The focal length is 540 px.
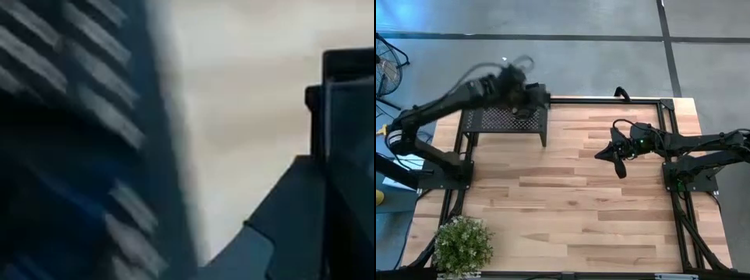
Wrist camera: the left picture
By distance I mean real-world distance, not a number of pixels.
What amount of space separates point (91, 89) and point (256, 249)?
0.494 feet

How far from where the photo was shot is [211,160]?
0.388 meters

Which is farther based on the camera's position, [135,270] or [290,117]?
[290,117]

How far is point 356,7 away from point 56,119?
13.18 inches

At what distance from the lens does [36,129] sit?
0.653 ft

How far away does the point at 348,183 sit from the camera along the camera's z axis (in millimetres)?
90

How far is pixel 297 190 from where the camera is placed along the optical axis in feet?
0.285

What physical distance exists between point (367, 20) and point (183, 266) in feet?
1.074

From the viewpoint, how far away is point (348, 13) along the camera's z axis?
446 millimetres

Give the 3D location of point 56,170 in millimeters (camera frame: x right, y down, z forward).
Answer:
(-44, 10, 199)

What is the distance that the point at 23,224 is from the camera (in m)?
0.193

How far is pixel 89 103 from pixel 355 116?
121 mm

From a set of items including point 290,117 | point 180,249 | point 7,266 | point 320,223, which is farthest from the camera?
point 290,117

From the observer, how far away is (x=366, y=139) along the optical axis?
4.38 inches

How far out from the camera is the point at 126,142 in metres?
0.211

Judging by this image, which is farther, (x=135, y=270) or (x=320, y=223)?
(x=135, y=270)

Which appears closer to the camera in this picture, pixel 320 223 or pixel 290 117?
pixel 320 223

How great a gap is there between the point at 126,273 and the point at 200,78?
21.1 centimetres

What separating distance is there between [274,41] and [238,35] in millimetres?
32

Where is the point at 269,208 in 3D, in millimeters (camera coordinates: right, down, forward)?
(13, 10, 80)

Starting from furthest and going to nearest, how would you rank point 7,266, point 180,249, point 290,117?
point 290,117, point 180,249, point 7,266

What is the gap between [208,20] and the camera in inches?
15.68

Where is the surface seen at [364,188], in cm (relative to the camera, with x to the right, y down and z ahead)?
(3.0, 0.8, 8.7)
